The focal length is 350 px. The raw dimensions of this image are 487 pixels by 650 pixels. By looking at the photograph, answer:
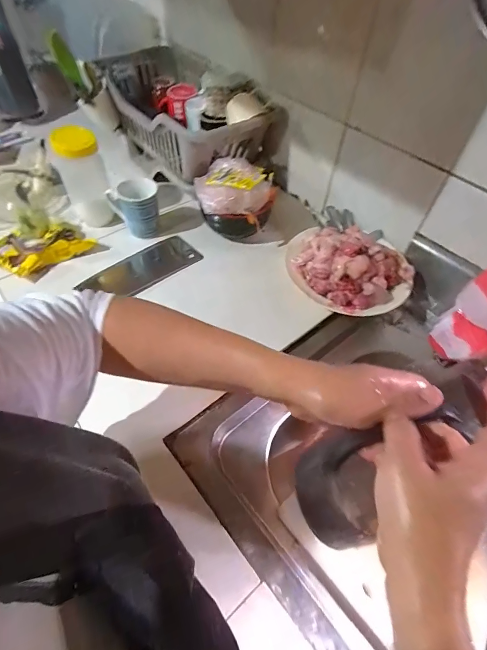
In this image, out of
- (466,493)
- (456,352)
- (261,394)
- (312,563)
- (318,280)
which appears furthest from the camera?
(318,280)

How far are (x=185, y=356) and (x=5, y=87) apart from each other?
1011 millimetres

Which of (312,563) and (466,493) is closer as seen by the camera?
(466,493)

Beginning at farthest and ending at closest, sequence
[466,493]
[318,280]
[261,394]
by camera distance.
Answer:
[318,280] > [261,394] > [466,493]

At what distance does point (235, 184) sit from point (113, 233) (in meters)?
0.269

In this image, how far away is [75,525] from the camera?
203 mm

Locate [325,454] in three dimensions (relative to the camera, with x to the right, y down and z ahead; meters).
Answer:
(0.083, 0.130, 0.353)

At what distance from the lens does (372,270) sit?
578 millimetres

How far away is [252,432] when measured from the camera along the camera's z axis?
1.628 ft

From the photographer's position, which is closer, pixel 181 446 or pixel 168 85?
pixel 181 446

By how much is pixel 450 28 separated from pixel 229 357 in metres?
0.566

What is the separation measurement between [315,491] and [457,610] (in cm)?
19.3

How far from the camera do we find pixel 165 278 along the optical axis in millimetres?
624

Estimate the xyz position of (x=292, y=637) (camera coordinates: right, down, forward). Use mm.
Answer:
(49, 313, 351)

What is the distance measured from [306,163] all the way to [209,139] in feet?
0.777

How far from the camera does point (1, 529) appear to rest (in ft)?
0.574

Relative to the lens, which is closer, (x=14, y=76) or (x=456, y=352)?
(x=456, y=352)

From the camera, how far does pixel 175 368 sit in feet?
0.992

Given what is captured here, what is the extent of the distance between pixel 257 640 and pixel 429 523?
10.55 inches

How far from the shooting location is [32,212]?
2.173 feet

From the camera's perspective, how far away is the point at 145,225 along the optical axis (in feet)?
2.174

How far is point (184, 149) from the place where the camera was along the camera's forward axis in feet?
2.255

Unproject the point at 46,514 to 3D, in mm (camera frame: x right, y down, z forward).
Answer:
(-110, 106, 196)
